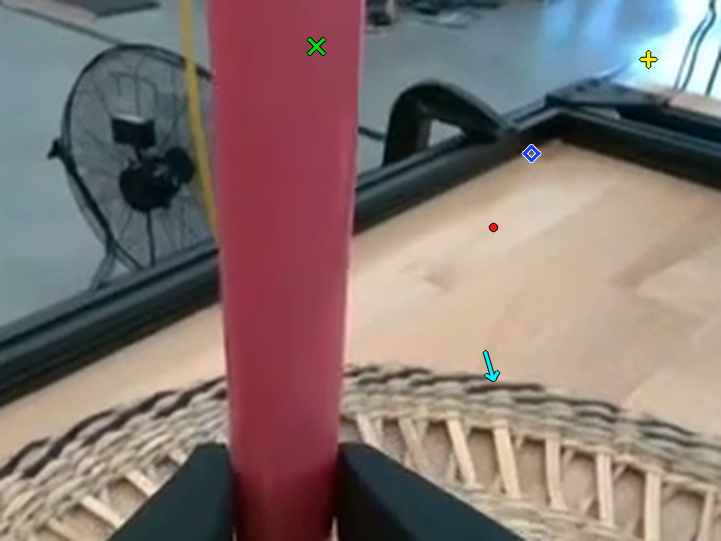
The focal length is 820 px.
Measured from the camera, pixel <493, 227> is 46.7 centimeters away.
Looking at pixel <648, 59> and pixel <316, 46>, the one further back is pixel <648, 59>.
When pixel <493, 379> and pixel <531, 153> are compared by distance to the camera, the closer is pixel <493, 379>.
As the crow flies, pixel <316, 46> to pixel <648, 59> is 414.6 centimeters.
